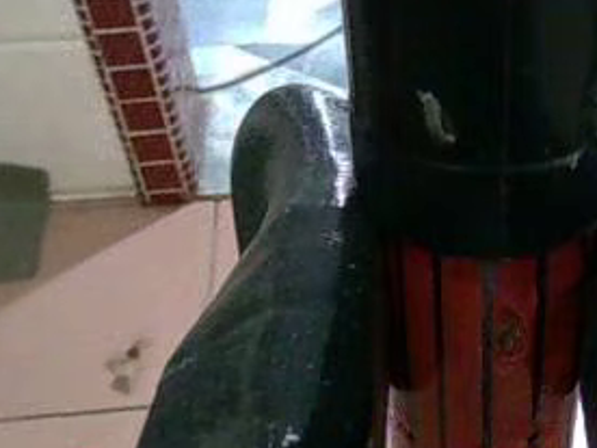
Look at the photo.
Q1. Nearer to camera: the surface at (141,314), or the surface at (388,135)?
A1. The surface at (388,135)

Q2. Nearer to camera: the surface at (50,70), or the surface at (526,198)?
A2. The surface at (526,198)

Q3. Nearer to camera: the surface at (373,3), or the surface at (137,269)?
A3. The surface at (373,3)

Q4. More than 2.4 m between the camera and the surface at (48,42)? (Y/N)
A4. N

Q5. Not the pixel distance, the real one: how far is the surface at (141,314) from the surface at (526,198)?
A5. 0.97 m

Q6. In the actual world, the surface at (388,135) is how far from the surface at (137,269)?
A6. 1.01 m

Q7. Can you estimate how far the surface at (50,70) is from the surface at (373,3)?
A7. 0.96 m

